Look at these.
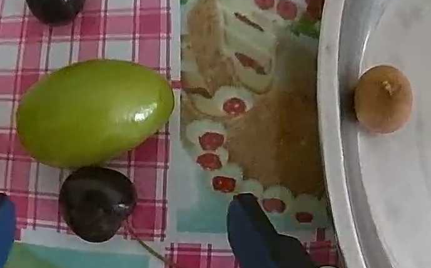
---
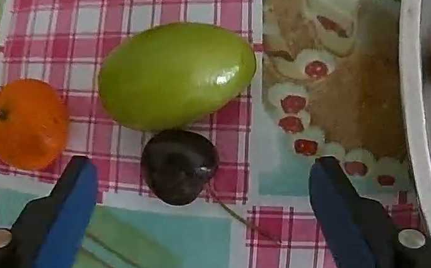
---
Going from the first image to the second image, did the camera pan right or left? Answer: Left
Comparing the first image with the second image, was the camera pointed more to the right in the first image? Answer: Yes
